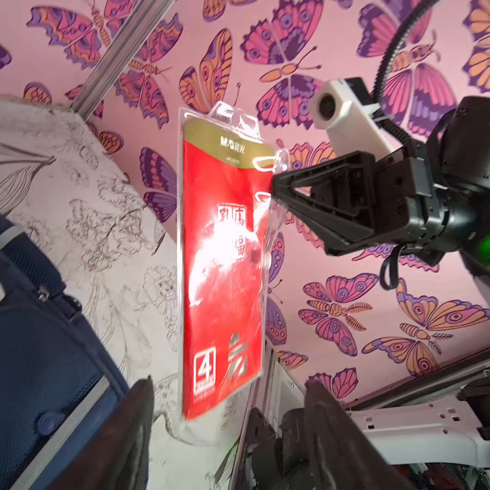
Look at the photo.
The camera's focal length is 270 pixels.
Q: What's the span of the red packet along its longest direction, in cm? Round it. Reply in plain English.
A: Based on the photo, the length of the red packet is estimated at 18 centimeters.
